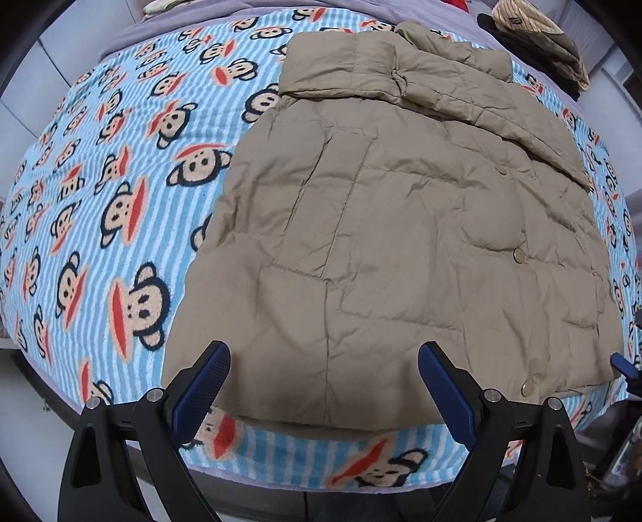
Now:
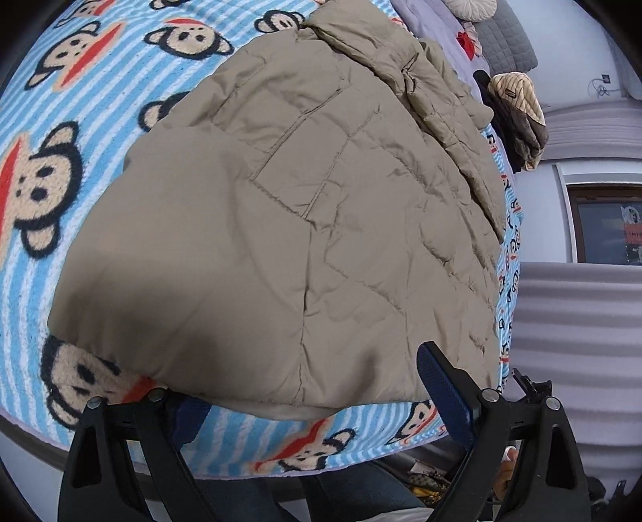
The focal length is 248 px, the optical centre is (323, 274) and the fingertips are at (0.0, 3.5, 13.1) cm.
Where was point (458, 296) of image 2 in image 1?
[540, 282]
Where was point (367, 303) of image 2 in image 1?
[392, 334]
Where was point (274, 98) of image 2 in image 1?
[271, 188]
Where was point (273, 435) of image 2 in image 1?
[337, 454]
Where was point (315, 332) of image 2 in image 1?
[337, 370]
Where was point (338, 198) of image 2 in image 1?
[349, 248]
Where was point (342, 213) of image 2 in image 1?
[354, 261]
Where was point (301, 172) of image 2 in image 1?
[311, 240]
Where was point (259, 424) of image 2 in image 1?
[321, 445]
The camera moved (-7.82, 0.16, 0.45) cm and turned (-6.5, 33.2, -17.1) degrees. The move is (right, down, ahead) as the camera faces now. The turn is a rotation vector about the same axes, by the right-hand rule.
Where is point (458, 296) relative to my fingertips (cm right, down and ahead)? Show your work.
Match in image 1: (540, 282)
Lens distortion: too large to triangulate
Depth ~ 25.0 cm
Right of the camera ~ 15.3 cm
Down from the camera ~ 2.5 cm
From the fingertips = (right, down, depth) - fingertips = (15.3, 2.5, 25.0) - (0.0, 3.5, 13.1) = (15.3, -1.0, 11.9) cm
Would closing now pinch that exact spot? no
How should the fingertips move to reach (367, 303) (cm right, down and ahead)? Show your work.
Match in image 1: (392, 334)
Lens distortion: small
With the camera's turn undone = (392, 334) rotated by (6.5, -33.2, 17.1) degrees = (229, 301)
Parallax in x = 229 - 367 = -138 px
Pixels from centre = 229 - 323 = -94 px
Depth = (focal length * move right - pixels from centre * move ahead) / parallax = (248 * (-7.82) - (-94) * 0.45) / (-138) = (-1939.36 - (-42.3)) / (-138) = -1897.06 / (-138) = 13.7 cm
Right of the camera = (x - centre x) * depth / focal length = (367 - 323) * 13.7 / 248 = 2.4 cm
Down from the camera = (y - centre y) * depth / focal length = (303 - 274) * 13.7 / 248 = 1.6 cm
From the fingertips = (right, down, depth) - fingertips = (2.4, 1.6, 13.7) - (0.0, 3.5, 13.1) = (2.4, -1.9, 0.6) cm
Would closing now pinch that exact spot? maybe
